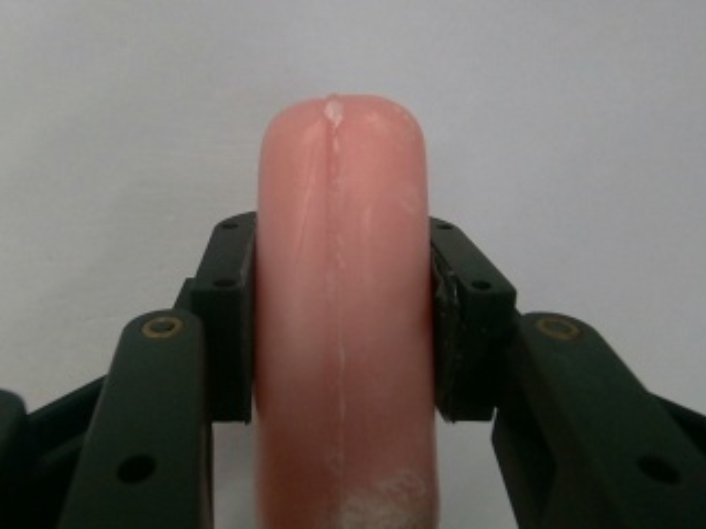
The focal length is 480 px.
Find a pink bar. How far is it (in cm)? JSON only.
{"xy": [345, 424], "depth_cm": 6.6}
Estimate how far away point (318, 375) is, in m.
0.069
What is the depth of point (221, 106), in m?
0.141
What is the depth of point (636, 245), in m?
0.144
